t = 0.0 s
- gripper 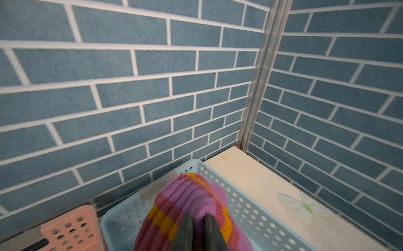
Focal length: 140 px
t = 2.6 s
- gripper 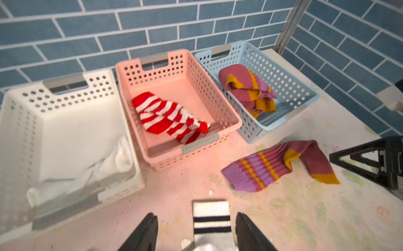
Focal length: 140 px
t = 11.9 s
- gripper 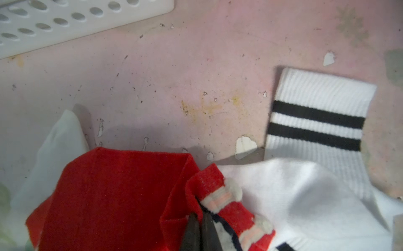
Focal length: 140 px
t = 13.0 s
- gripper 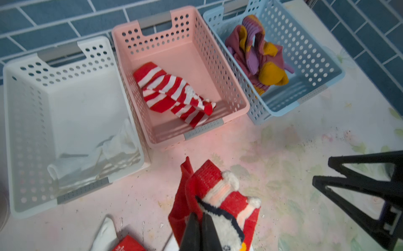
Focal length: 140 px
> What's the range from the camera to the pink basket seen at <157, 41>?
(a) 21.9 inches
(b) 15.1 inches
b
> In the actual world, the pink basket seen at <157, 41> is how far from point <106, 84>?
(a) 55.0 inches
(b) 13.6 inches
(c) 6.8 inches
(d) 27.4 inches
c
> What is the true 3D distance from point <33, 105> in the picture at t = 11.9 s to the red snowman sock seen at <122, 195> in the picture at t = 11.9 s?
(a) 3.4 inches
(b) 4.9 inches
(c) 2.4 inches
b
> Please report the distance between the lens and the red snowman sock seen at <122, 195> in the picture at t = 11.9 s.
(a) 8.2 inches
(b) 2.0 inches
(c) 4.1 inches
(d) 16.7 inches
c
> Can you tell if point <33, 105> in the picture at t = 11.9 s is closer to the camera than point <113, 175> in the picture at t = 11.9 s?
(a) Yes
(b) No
b
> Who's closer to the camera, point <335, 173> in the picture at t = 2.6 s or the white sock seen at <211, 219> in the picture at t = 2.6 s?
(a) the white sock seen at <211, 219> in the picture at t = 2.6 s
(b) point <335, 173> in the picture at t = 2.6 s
a
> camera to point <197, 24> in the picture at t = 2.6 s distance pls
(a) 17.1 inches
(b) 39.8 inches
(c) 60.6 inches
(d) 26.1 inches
a
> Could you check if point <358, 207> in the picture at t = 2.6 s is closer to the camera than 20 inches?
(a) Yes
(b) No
a
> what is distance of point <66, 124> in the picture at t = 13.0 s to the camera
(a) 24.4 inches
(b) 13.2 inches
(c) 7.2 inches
b
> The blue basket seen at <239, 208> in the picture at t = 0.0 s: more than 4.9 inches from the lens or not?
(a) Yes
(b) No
a
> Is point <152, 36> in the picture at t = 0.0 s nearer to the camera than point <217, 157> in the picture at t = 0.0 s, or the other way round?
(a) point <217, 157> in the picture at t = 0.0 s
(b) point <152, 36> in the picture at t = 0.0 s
b
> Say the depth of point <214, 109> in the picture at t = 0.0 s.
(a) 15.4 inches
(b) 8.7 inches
a
